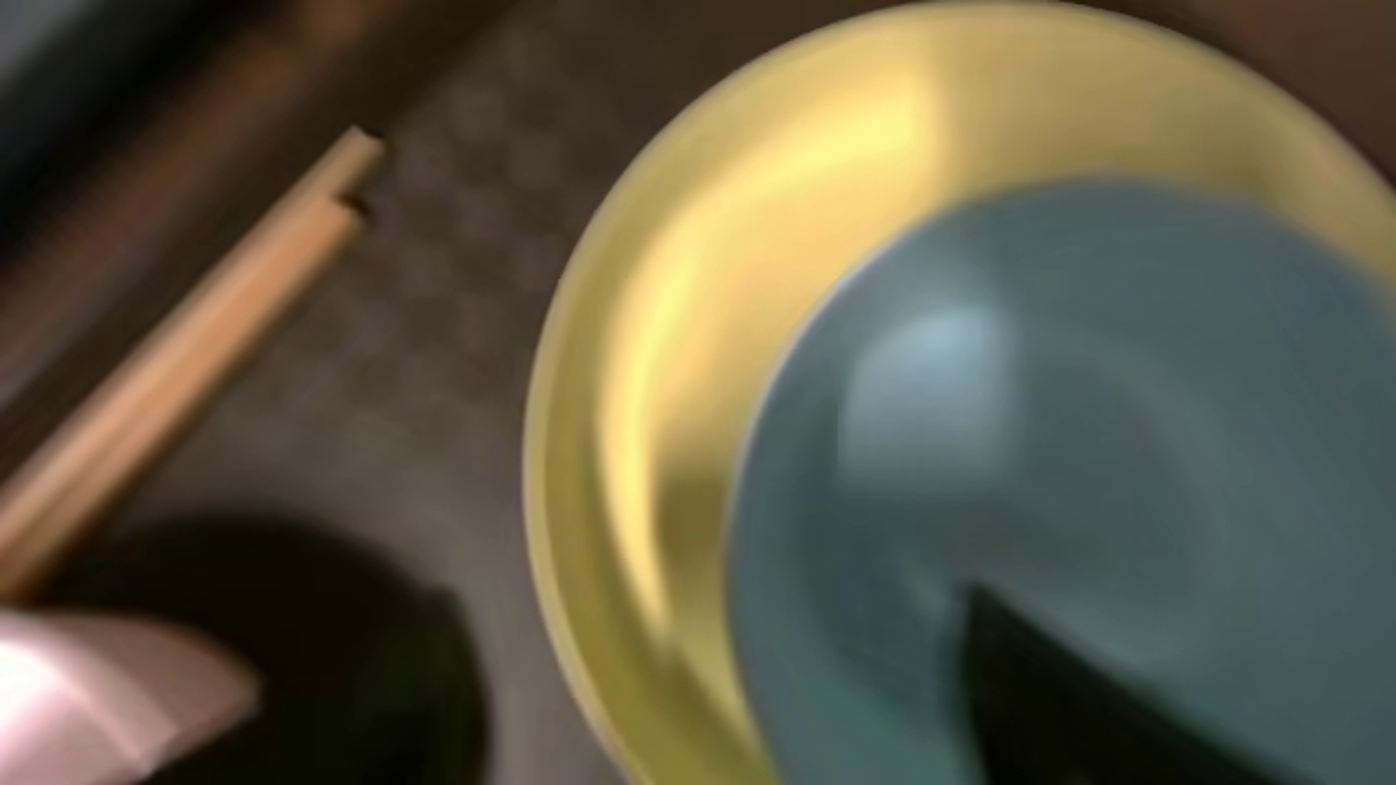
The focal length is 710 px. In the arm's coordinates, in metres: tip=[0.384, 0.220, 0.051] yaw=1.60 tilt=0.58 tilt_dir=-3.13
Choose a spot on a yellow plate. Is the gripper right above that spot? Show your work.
Yellow plate: pixel (928, 107)
Where the gripper would land: (689, 595)
Error right in the picture ~ 0.052 m
Error up in the picture ~ 0.105 m
Picture right, in the arm's axes = (cos(yaw), sin(yaw)) = (cos(1.60), sin(1.60)) = (-0.029, 1.000)
Picture up, in the arm's axes = (-sin(yaw), cos(yaw)) = (-1.000, -0.029)
Move = error right * picture right + error up * picture up = 0.052 * (-0.029, 1.000) + 0.105 * (-1.000, -0.029) = (-0.107, 0.049) m
Goal = tip + move = (0.384, 0.220) + (-0.107, 0.049) = (0.277, 0.269) m
Distance to move = sqrt((-0.107)**2 + 0.049**2) = 0.118 m
Lined up (within 0.02 m)? 0.118 >= 0.02, so no
